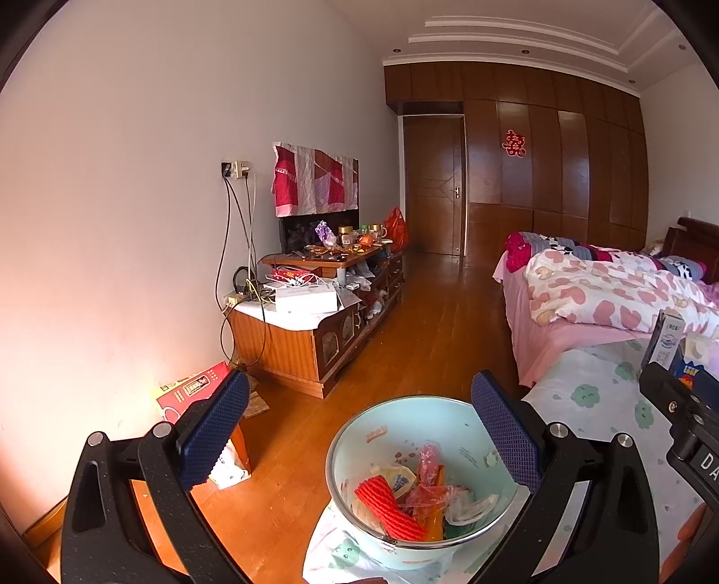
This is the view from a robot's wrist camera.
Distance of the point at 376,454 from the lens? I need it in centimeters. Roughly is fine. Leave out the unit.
36

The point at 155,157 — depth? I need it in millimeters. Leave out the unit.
734

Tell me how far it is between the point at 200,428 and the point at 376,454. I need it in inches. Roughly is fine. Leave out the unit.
14

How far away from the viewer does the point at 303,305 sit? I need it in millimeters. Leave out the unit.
1036

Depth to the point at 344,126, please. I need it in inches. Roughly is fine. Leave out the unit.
82

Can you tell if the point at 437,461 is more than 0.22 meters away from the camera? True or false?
True

